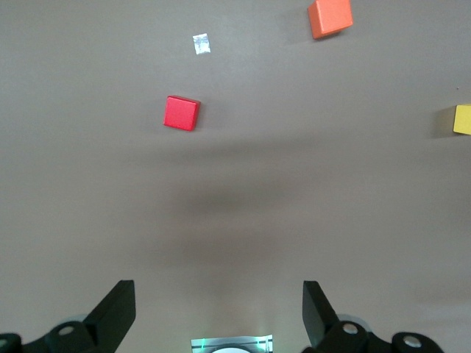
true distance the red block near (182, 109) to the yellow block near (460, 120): 50.3cm
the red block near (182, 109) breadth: 5.1cm
